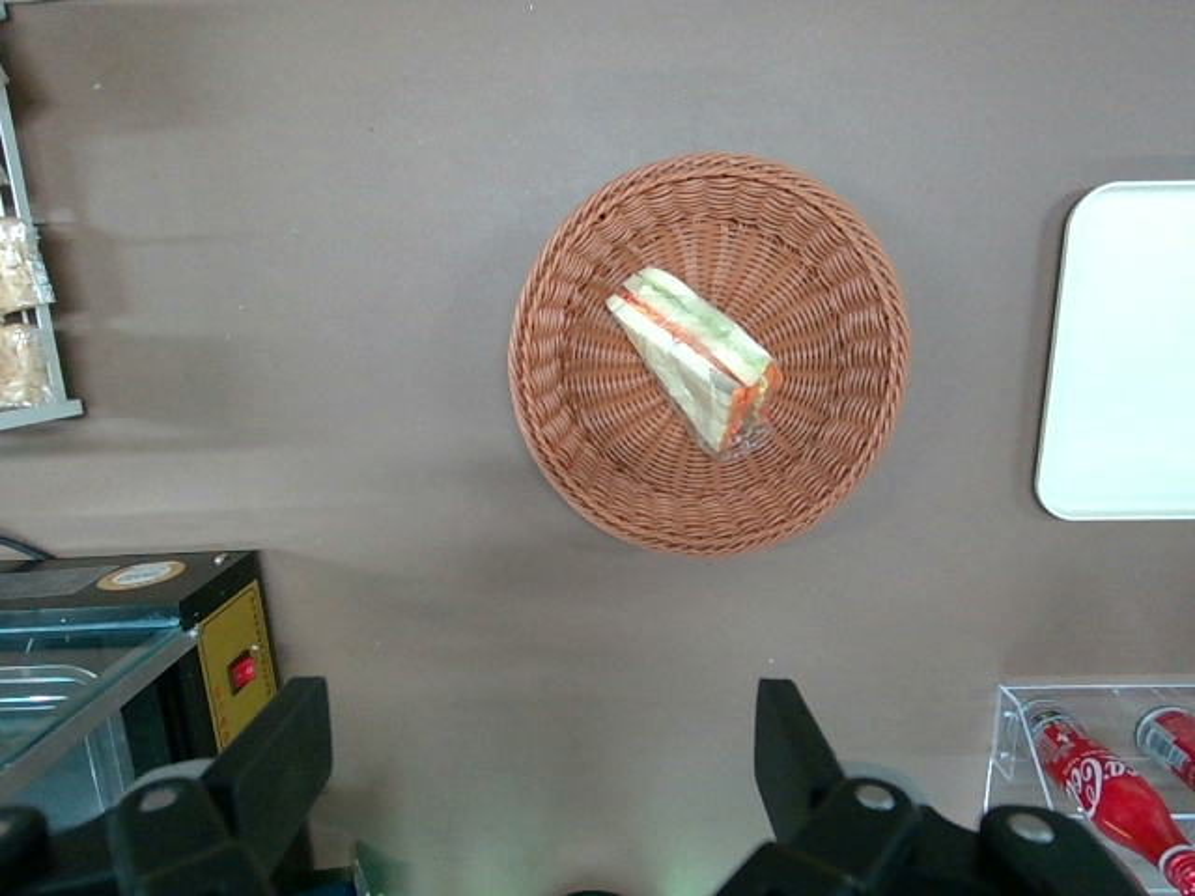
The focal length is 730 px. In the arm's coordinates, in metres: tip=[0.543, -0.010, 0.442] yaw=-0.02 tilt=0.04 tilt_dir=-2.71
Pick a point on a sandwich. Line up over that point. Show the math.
Sandwich: at (697, 355)
Going straight down, the gripper lands at: (604, 425)
Error right in the picture: about 0.066 m
Error up in the picture: about 0.058 m
Picture right, in the arm's axes = (cos(yaw), sin(yaw)) = (cos(-0.02), sin(-0.02)) = (1.000, -0.020)
Picture up, in the arm's axes = (-sin(yaw), cos(yaw)) = (0.020, 1.000)
Move = error right * picture right + error up * picture up = 0.066 * (1.000, -0.020) + 0.058 * (0.020, 1.000) = (0.067, 0.057) m
Goal = tip + move = (0.543, -0.010) + (0.067, 0.057) = (0.610, 0.047) m
Distance to move = sqrt(0.067^2 + 0.057^2) = 0.088 m
Lined up before moving (within 0.02 m)? 0.088 >= 0.02, so no
